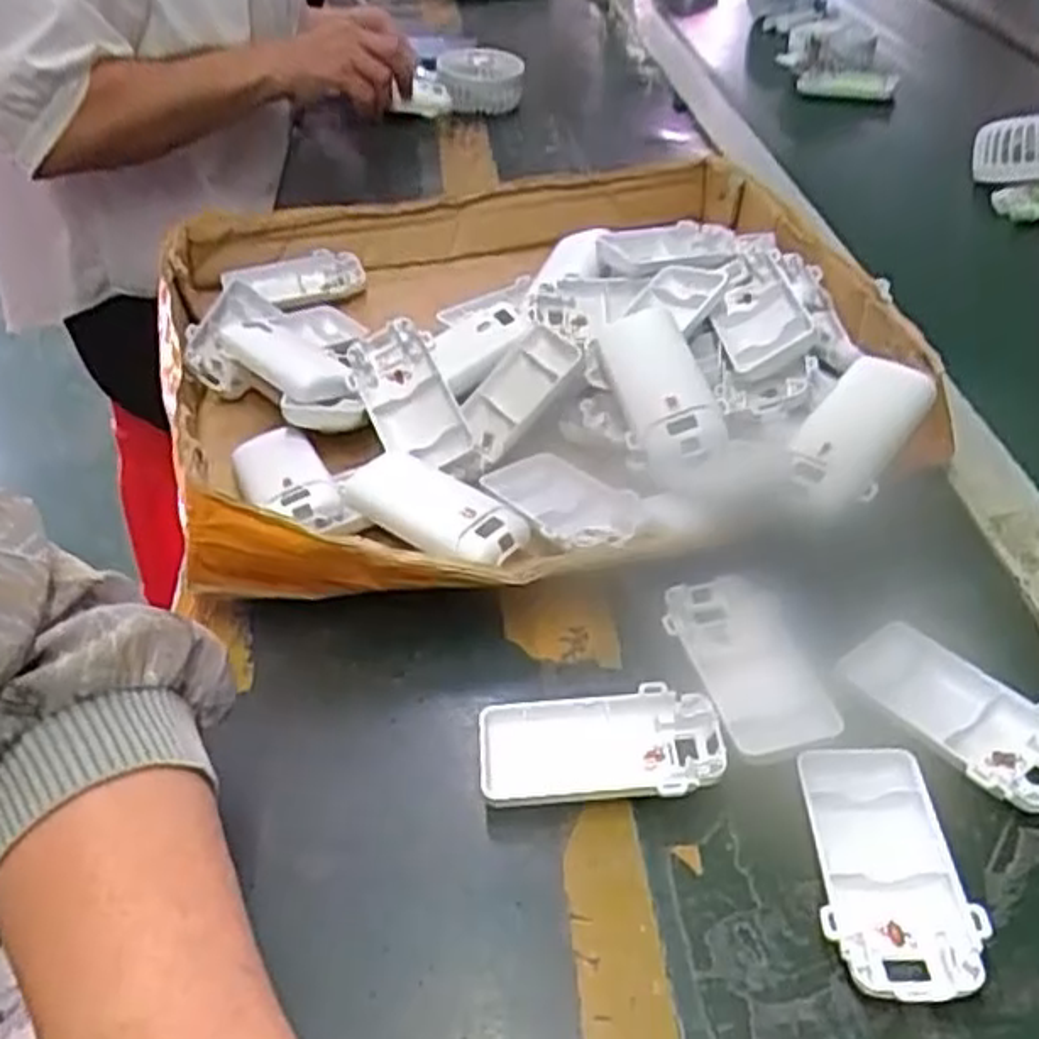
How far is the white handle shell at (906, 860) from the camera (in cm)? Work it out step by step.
Endpoints: (825, 749), (941, 1003)
True size ≈ 10.0 cm
Apparent size = sqrt((941 - 825)^2 + (1003 - 749)^2) = 279 px
Focal length ≈ 1020 px
Depth = focal length * true size / apparent size = 1020 * 10.0 / 279 = 36.6 cm
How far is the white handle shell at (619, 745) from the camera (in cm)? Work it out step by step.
Endpoints: (479, 751), (723, 736)
True size ≈ 9.8 cm
Apparent size = sqrt((723 - 479)^2 + (751 - 736)^2) = 244 px
Depth = focal length * true size / apparent size = 1020 * 9.8 / 244 = 41.0 cm
